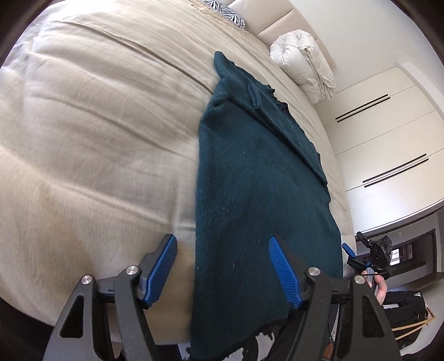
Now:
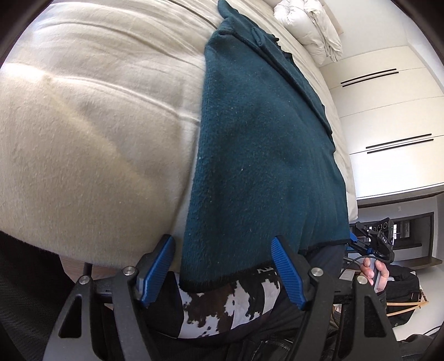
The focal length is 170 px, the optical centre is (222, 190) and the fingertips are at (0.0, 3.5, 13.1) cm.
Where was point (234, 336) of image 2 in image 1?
out of view
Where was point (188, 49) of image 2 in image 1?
[181, 134]
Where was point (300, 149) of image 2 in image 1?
[292, 220]
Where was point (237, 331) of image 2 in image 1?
out of view
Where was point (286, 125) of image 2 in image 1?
[279, 201]
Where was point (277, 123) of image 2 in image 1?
[270, 203]
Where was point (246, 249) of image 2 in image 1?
[243, 325]
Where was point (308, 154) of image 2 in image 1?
[301, 221]
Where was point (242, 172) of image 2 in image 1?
[234, 267]
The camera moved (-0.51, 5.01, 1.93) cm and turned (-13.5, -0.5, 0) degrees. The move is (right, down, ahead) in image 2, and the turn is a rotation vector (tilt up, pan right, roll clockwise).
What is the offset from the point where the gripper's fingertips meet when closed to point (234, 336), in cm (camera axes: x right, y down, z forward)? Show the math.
Match in image 1: out of view, so can't triangulate
Estimated depth ≈ 19.0 cm
Right of the camera ≈ 2.0 cm
Down from the camera ≈ 22.4 cm
Offset = (right, down, depth) - fingertips = (2.0, 22.4, 19.0) - (0.0, 3.5, 13.1) = (2.0, 18.9, 5.9) cm
Between the fingers? no
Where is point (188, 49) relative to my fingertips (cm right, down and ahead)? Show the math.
Match in image 1: (181, 134)
Lens distortion: too large to triangulate
Estimated depth ≈ 12.4 cm
Right of the camera ≈ -3.4 cm
Down from the camera ≈ -14.1 cm
Offset = (right, down, depth) - fingertips = (-3.4, -14.1, 12.4) - (0.0, 3.5, 13.1) = (-3.4, -17.6, -0.7) cm
Between the fingers? no
